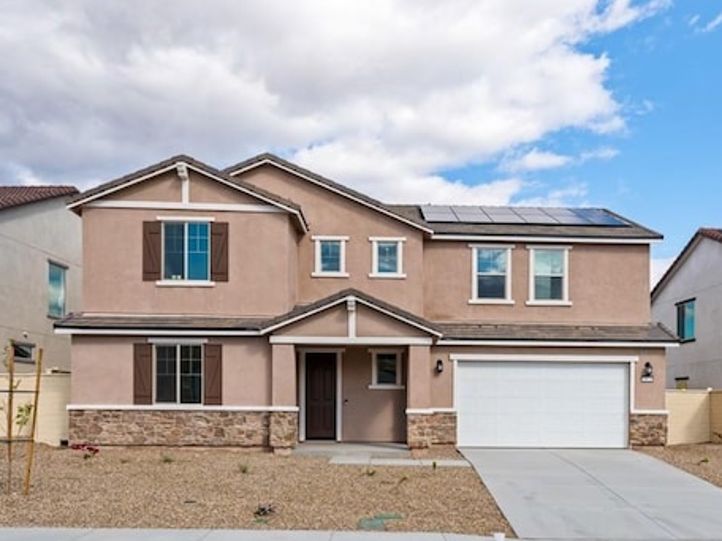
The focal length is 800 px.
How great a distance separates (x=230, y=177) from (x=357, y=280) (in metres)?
4.34

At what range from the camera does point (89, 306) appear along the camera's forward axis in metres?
19.5

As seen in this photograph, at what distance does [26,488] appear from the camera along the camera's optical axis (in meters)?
13.4

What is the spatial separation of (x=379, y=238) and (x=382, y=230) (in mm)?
238

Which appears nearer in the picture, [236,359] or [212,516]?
[212,516]

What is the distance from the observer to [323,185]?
70.6ft

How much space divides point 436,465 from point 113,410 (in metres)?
7.70

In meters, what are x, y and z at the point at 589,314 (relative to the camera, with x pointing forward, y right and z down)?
(21.46, 6.19, 1.18)

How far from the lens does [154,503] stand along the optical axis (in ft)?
41.9

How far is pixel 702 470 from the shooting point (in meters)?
16.6

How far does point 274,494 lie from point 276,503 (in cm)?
80

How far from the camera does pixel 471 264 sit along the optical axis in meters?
21.7

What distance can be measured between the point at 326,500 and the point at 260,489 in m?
1.44

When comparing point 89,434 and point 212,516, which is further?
point 89,434

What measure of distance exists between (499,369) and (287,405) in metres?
5.48

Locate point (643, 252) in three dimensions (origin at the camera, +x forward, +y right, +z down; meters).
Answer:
(21.61, 7.74, -0.50)

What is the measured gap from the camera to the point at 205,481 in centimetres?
1472

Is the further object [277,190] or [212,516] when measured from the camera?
[277,190]

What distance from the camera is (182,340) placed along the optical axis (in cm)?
1909

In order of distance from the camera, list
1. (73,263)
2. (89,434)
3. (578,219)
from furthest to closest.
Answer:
1. (73,263)
2. (578,219)
3. (89,434)

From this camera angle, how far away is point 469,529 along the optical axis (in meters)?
11.6

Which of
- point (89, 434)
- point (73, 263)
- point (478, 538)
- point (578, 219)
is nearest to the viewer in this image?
point (478, 538)

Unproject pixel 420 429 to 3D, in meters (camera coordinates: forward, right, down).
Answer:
(18.85, 1.40, 3.74)
